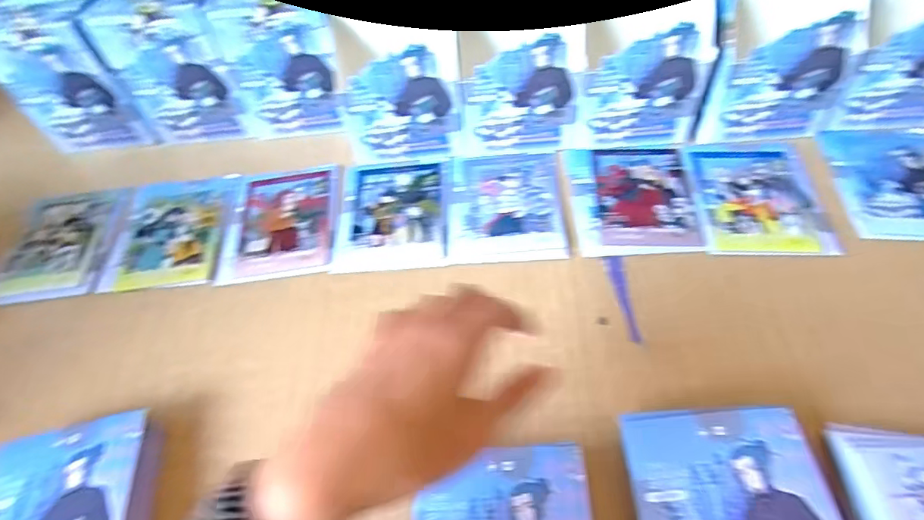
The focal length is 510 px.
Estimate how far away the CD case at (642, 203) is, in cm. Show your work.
Edge pixels: (570, 204), (694, 204)
True size ≈ 12.2 cm
Size in pixels = 694 - 570 = 124 px
Distance from the camera = focal length * true size / size in pixels = 510 * 12.2 / 124 = 50.2 cm
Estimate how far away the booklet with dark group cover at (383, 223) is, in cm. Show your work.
Edge pixels: (339, 222), (447, 221)
True size ≈ 10.9 cm
Size in pixels = sqrt((447 - 339)^2 + (222 - 221)^2) = 108 px
Distance from the camera = focal length * true size / size in pixels = 510 * 10.9 / 108 = 51.5 cm
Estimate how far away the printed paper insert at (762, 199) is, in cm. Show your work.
Edge pixels: (685, 149), (842, 253)
True size ≈ 18.0 cm
Size in pixels = sqrt((842 - 685)^2 + (253 - 149)^2) = 188 px
Distance from the camera = focal length * true size / size in pixels = 510 * 18.0 / 188 = 48.8 cm
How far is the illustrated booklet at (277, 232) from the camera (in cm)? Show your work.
Edge pixels: (214, 283), (340, 167)
True size ≈ 17.6 cm
Size in pixels = sqrt((340 - 214)^2 + (283 - 167)^2) = 171 px
Distance from the camera = focal length * true size / size in pixels = 510 * 17.6 / 171 = 52.5 cm
